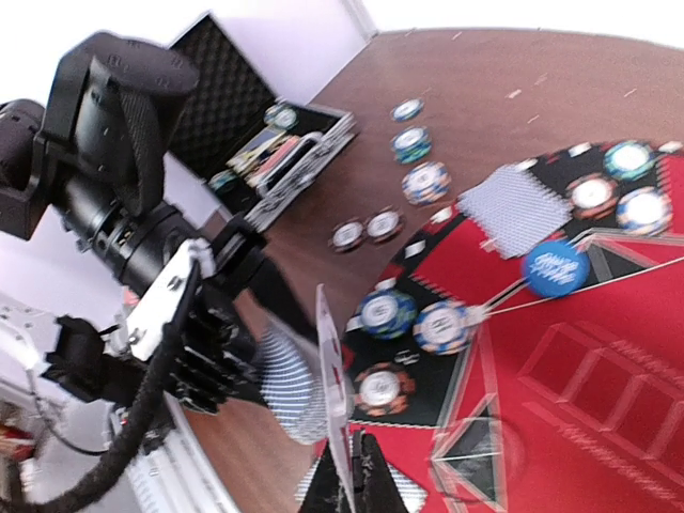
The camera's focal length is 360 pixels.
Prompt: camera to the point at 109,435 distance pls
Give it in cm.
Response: 40.2 cm.

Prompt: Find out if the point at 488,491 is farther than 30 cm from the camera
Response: No.

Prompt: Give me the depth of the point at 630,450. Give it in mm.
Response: 154 mm.

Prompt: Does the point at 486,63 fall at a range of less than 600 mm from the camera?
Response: Yes.

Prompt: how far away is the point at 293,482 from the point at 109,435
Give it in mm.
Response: 340 mm.

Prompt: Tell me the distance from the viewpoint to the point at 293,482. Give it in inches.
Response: 10.2 in.

